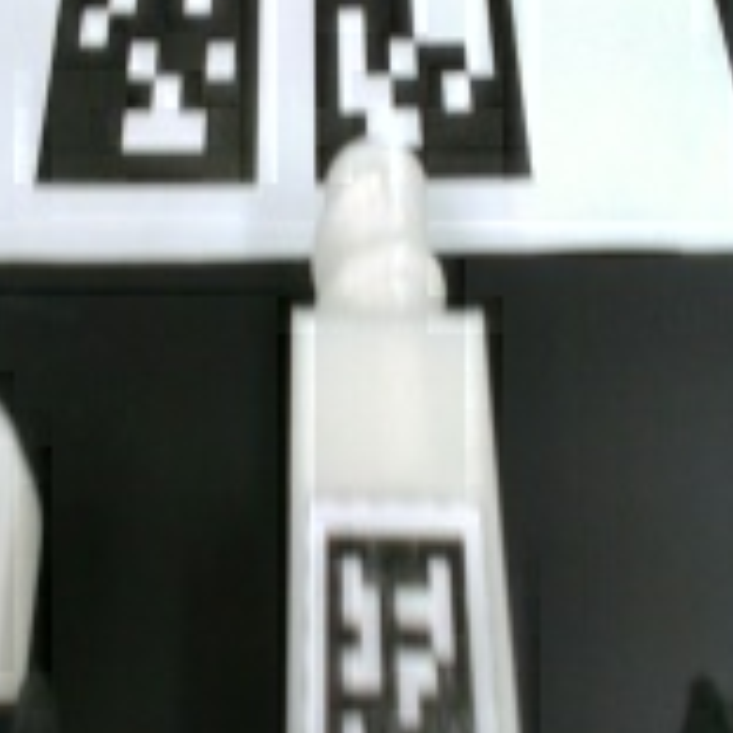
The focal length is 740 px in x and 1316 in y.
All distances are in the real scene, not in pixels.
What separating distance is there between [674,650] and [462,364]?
53 mm

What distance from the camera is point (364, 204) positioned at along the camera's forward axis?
5.10 inches

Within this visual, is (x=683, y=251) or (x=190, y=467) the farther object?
(x=683, y=251)

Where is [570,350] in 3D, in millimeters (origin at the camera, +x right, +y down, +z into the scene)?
(41, -2, 152)

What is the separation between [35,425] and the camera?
140 mm

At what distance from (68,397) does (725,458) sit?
0.127m

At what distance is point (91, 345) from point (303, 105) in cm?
5.6

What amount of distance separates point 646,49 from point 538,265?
0.153ft

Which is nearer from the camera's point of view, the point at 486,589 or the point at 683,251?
the point at 486,589

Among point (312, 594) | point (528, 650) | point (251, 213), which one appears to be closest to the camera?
point (312, 594)

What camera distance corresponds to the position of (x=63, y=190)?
0.157m

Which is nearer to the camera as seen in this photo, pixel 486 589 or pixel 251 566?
pixel 486 589

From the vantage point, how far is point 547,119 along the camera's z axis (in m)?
0.170

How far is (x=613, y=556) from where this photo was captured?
0.455 ft

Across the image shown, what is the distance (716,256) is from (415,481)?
0.295 ft

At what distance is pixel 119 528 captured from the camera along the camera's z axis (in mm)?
134

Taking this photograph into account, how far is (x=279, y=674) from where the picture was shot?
0.128 m

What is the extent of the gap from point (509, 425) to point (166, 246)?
0.073m

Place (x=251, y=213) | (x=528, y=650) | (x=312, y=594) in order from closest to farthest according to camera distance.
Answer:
(x=312, y=594) < (x=528, y=650) < (x=251, y=213)

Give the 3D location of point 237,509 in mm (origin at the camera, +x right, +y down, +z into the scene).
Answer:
(-24, 15, 137)

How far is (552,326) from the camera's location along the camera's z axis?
15.4 centimetres

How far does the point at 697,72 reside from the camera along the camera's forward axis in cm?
17.7

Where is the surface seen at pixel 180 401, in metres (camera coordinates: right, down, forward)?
(-0.036, 0.004, 0.143)
